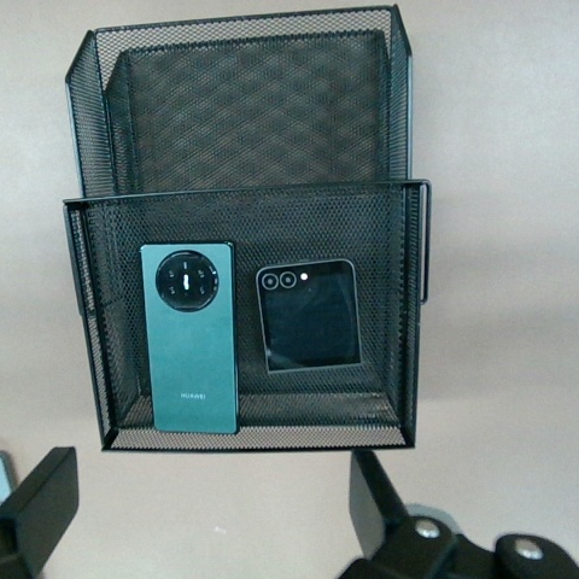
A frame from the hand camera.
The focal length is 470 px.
Turn this photo 90° to the right: does the black phone at (309,315) end up below or above the green phone at (189,339)?
Below
If the black phone at (309,315) slid into the green phone at (189,339), which way would the green phone at (189,339) get knocked from the camera's view, left or right?
Left
